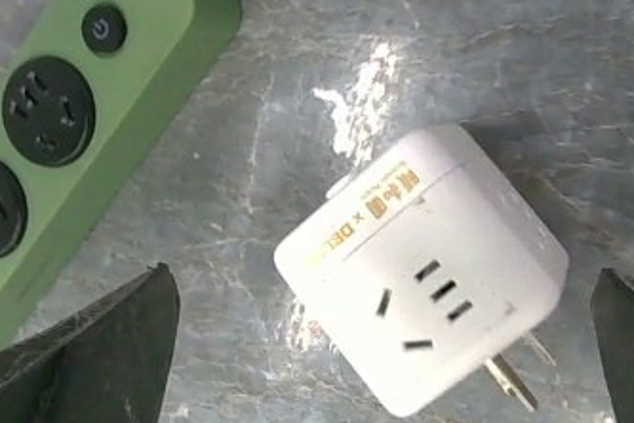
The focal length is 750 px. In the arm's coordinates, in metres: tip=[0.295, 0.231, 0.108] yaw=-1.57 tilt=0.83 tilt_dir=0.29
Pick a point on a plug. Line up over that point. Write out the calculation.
Plug: at (421, 269)
Spot straight below the gripper: (430, 256)
Offset right in the image ≈ -0.002 m
Offset up in the image ≈ -0.004 m
Image right, in the arm's axes = (cos(yaw), sin(yaw)) = (cos(-1.57), sin(-1.57)) = (0.001, -1.000)
Image up, in the arm's axes = (-sin(yaw), cos(yaw)) = (1.000, 0.001)
Move = offset right × image right + offset up × image up = -0.002 × (0.001, -1.000) + (-0.004) × (1.000, 0.001) = (-0.004, 0.002) m
Goal = tip + move = (0.295, 0.231) + (-0.004, 0.002) = (0.291, 0.233) m
Distance to move = √((-0.004)² + 0.002²) = 0.004 m
Lined up before moving (within 0.02 m)? 0.004 < 0.02, so yes
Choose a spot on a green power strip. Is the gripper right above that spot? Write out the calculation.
Green power strip: at (19, 164)
Spot straight below the gripper: (430, 256)
Offset right in the image ≈ -0.151 m
Offset up in the image ≈ 0.020 m
Image right, in the arm's axes = (cos(yaw), sin(yaw)) = (cos(-1.57), sin(-1.57)) = (0.001, -1.000)
Image up, in the arm's axes = (-sin(yaw), cos(yaw)) = (1.000, 0.001)
Move = offset right × image right + offset up × image up = -0.151 × (0.001, -1.000) + 0.020 × (1.000, 0.001) = (0.020, 0.151) m
Goal = tip + move = (0.295, 0.231) + (0.020, 0.151) = (0.315, 0.382) m
Distance to move = √(0.020² + 0.151²) = 0.152 m
Lined up (within 0.02 m)? 0.152 ≥ 0.02, so no
